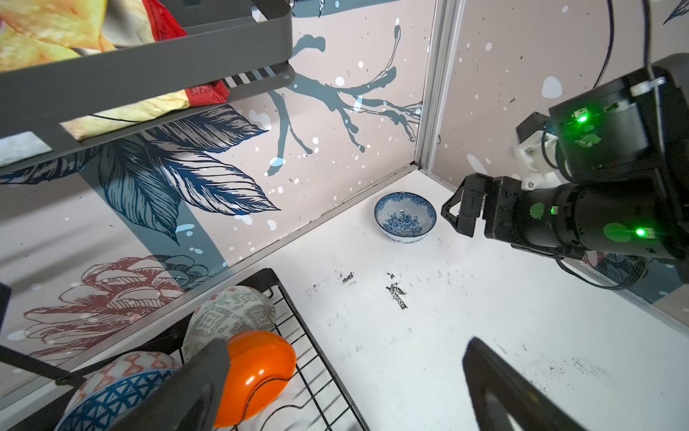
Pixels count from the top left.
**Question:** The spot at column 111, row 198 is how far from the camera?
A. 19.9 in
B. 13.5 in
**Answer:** B. 13.5 in

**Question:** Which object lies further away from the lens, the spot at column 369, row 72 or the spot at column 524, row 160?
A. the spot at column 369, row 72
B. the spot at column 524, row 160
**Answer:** A. the spot at column 369, row 72

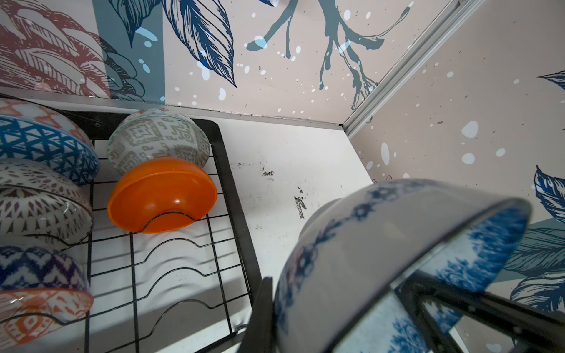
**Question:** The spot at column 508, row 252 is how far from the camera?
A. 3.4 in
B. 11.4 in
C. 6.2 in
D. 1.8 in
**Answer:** A. 3.4 in

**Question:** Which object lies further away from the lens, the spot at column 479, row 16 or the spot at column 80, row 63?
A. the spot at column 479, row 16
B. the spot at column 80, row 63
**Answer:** A. the spot at column 479, row 16

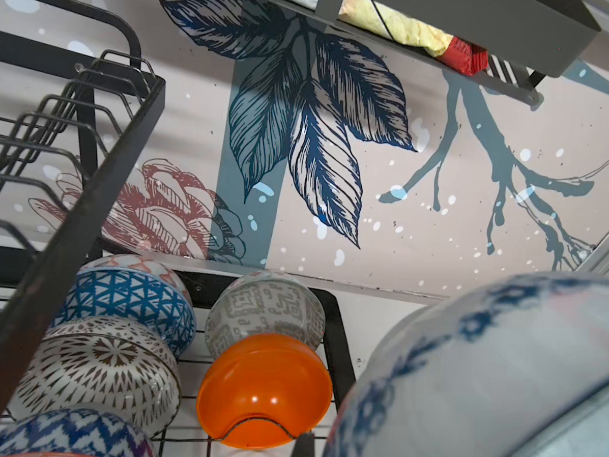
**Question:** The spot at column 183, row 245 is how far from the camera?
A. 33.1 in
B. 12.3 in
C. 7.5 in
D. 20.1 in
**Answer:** D. 20.1 in

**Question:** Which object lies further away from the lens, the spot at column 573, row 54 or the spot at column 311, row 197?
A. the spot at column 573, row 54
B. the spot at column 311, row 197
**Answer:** B. the spot at column 311, row 197

